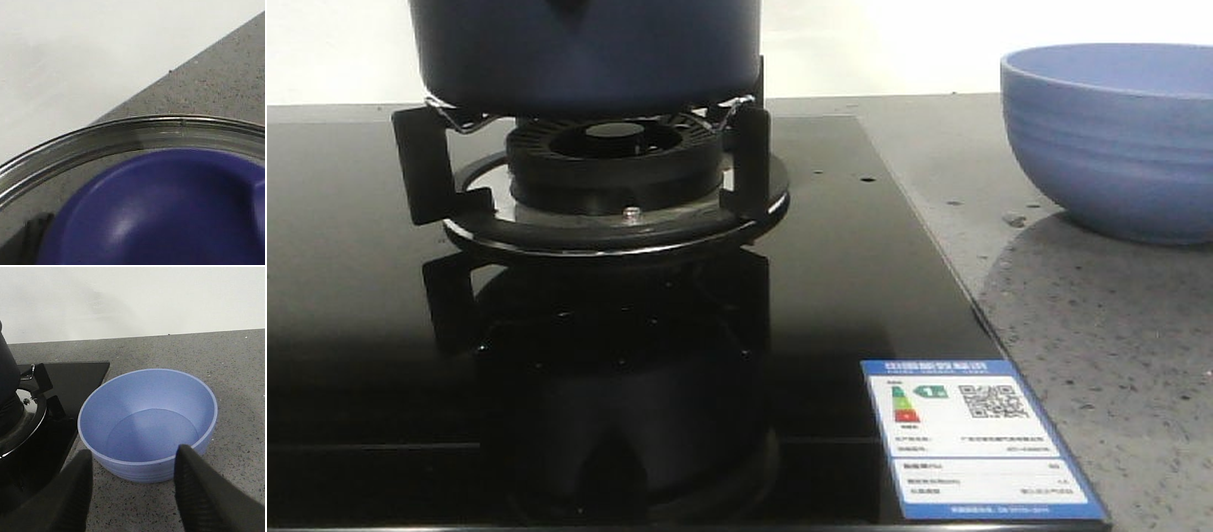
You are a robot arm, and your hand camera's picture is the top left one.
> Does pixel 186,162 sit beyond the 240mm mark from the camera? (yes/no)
No.
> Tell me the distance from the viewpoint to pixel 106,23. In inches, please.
Roughly 16.4in.
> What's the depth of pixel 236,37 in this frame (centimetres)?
Roughly 54.2cm.
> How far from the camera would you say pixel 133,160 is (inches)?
Roughly 4.3in.
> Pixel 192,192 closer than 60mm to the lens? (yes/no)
No.
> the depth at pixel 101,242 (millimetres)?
Roughly 101mm.
